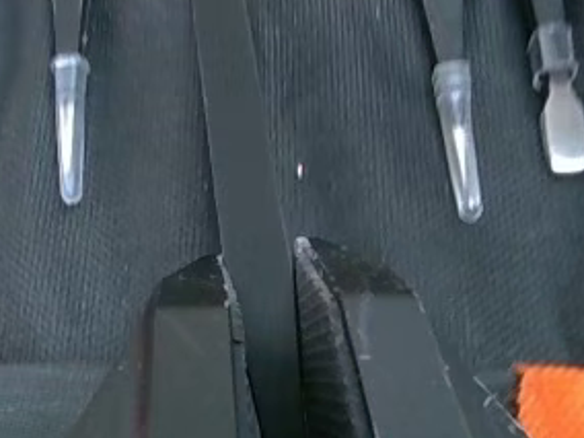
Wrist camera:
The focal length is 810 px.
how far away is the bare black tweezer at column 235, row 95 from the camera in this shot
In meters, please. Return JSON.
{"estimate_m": 0.118}
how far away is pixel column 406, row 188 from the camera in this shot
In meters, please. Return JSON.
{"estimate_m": 0.124}
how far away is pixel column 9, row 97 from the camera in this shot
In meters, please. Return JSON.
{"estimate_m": 0.127}
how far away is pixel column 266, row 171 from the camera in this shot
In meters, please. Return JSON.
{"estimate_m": 0.109}
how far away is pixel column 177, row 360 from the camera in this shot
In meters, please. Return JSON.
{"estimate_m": 0.069}
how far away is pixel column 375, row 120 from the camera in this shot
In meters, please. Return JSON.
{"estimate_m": 0.128}
